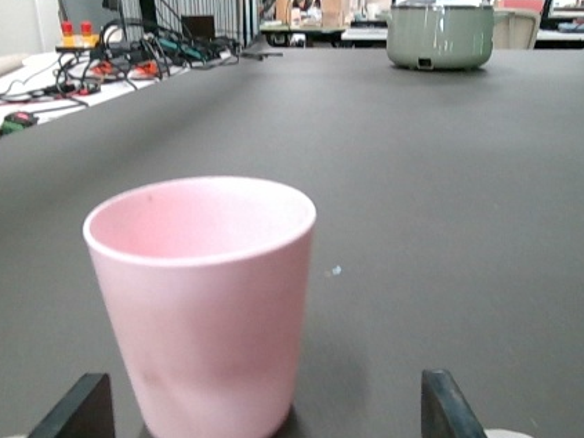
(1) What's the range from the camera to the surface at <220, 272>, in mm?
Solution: 150mm
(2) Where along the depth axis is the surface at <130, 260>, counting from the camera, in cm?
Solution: 15.2cm
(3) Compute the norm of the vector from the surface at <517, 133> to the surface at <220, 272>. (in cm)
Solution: 57.2cm
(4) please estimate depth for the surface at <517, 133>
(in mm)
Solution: 630mm
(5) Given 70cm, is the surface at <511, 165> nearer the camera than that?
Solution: Yes
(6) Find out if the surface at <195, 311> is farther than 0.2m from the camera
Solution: No
